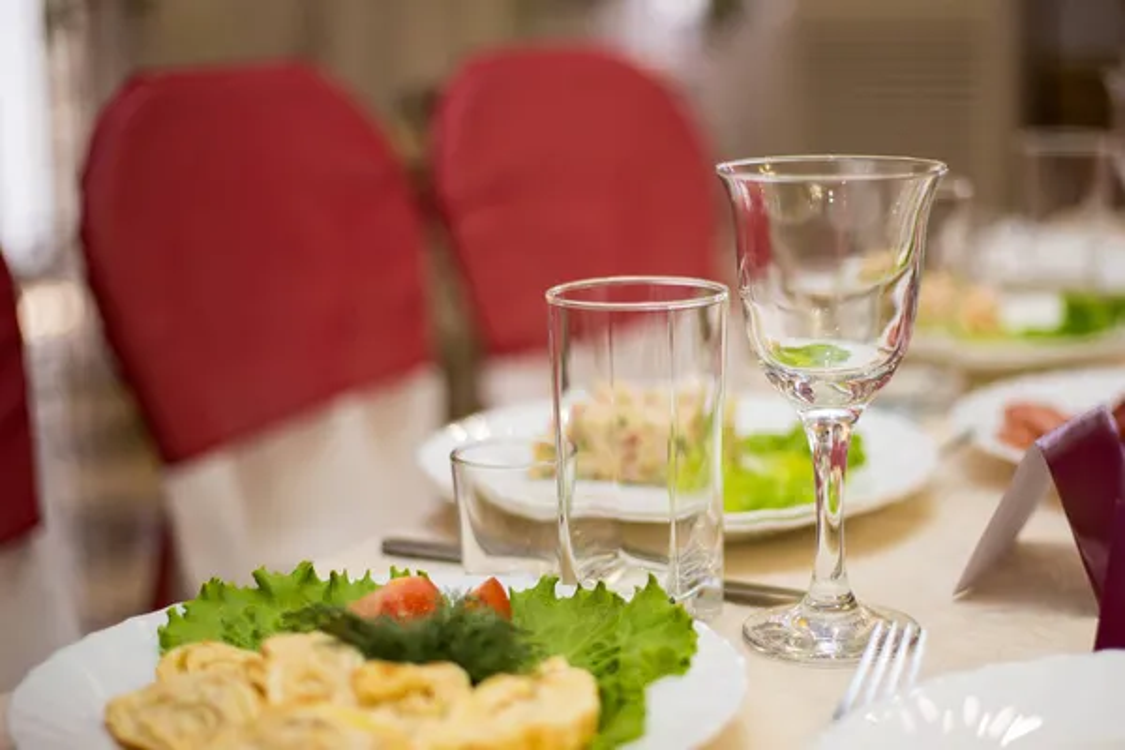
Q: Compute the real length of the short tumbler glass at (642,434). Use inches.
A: Approximately 4.7 inches.
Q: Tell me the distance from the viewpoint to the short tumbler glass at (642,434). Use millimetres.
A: Estimated at 883 millimetres.
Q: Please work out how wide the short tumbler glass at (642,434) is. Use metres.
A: About 0.065 metres.
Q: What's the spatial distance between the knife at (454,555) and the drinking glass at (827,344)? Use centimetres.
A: Straight line: 19.2 centimetres.
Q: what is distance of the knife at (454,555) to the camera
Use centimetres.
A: I'd say 95.7 centimetres.
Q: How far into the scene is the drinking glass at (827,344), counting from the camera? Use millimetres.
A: Approximately 860 millimetres.
